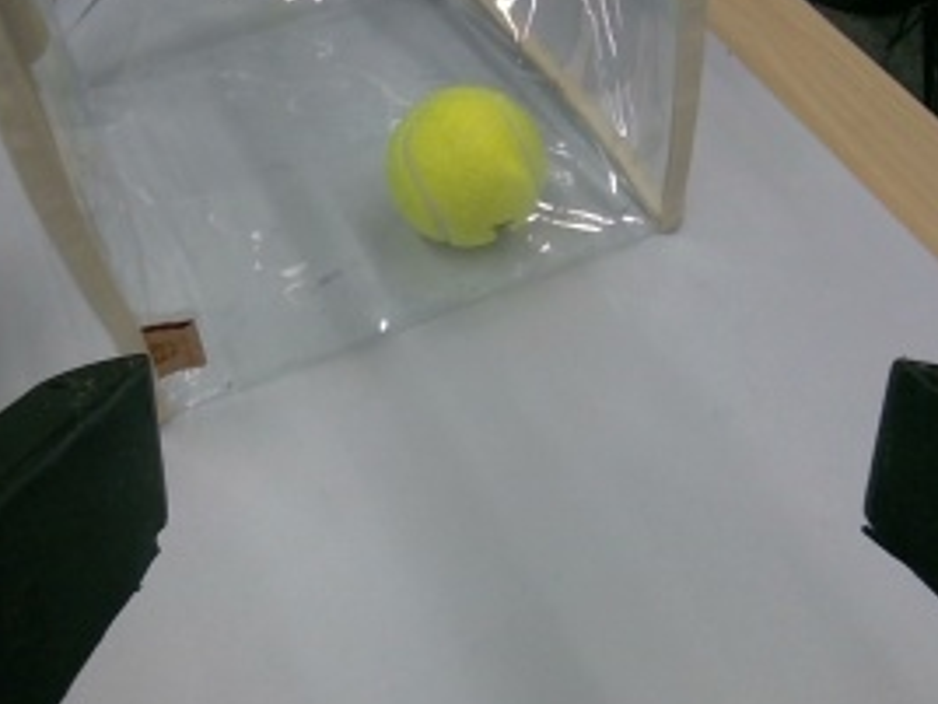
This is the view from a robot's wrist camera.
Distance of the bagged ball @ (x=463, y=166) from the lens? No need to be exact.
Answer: Approximately 30 centimeters.
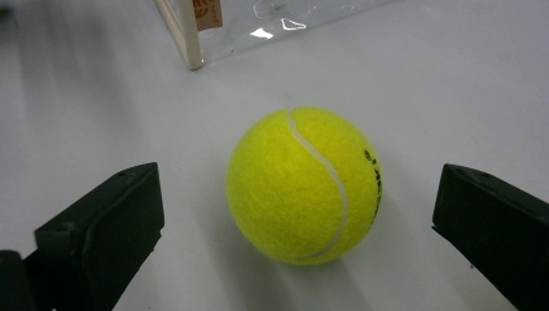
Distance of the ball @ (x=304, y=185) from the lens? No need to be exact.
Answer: Approximately 9 centimeters.
